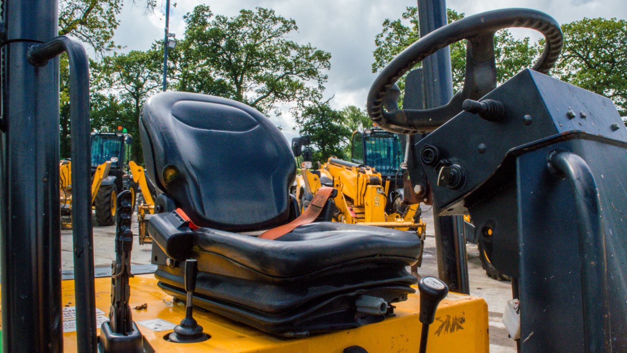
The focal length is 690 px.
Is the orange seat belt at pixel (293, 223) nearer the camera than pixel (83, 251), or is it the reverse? Closer: pixel (83, 251)
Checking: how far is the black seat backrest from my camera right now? The camera is 56.4 inches from the black seat backrest.
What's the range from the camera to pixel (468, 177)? Around 37.6 inches.
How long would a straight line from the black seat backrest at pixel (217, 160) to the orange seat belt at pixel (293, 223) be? Around 8.1 inches.
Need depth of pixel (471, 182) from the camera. That's 37.5 inches.
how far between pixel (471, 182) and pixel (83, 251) About 20.0 inches.
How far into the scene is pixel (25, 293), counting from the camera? Close to 33.9 inches.
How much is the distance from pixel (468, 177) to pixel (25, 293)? About 23.5 inches, straight-line.
